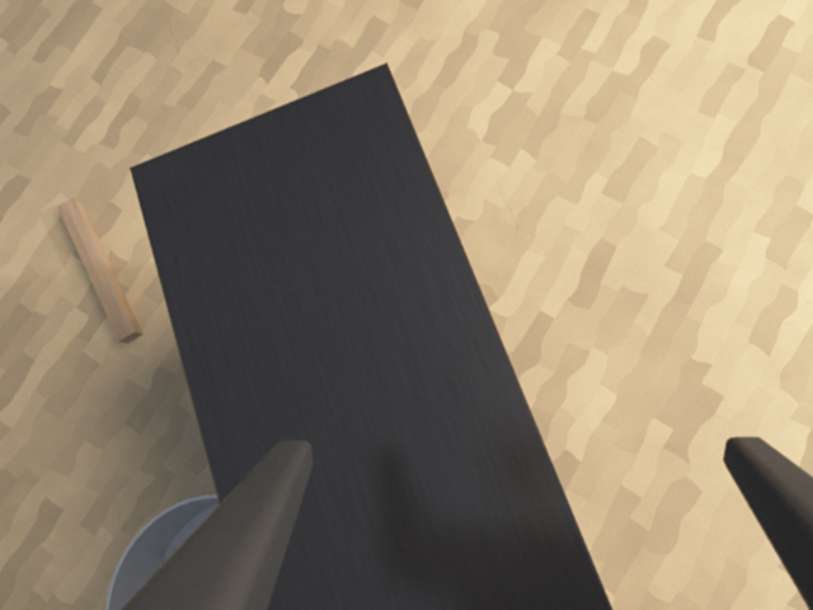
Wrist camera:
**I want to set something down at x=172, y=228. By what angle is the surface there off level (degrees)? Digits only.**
0

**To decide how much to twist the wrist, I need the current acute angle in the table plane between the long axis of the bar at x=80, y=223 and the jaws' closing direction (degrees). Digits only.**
59

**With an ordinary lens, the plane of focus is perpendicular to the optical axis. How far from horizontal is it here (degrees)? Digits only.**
17

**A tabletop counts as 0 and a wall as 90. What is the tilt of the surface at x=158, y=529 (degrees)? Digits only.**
87

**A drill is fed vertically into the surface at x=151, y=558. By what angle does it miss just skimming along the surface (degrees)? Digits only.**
7

